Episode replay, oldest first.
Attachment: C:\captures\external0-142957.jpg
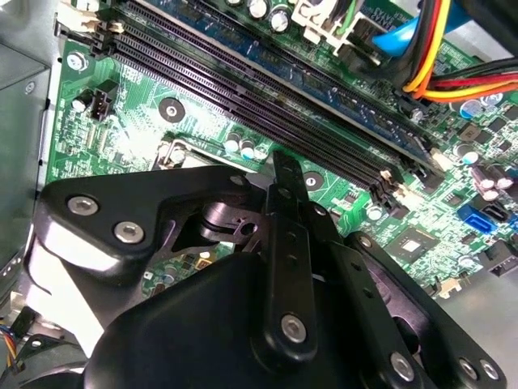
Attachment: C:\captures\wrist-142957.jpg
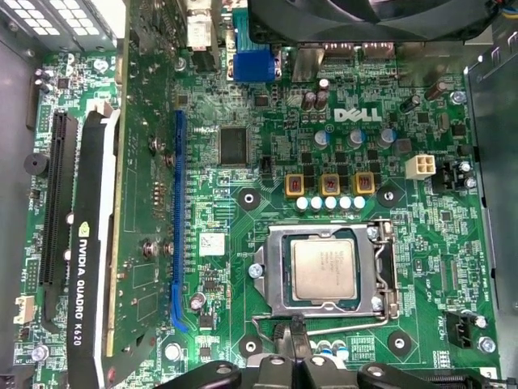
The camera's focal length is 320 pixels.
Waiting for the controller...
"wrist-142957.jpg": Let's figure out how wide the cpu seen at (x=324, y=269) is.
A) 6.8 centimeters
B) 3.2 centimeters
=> B
